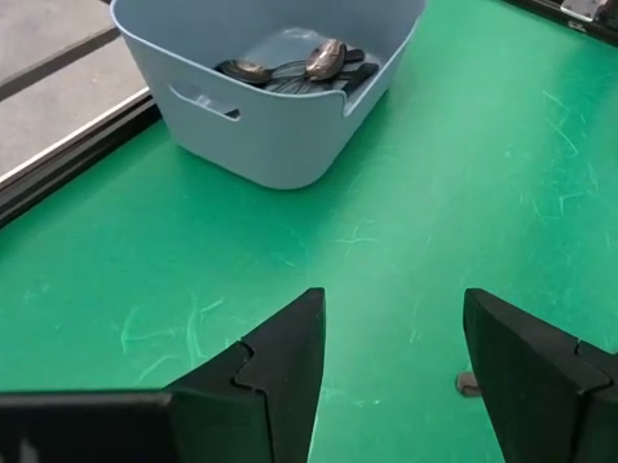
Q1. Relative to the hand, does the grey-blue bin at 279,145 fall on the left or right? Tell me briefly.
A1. Confirmed: left.

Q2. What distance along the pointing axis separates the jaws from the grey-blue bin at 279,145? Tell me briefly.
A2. Approx. 0.216 m.

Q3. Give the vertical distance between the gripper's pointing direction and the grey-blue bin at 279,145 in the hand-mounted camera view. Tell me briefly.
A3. It's 0.011 m up.

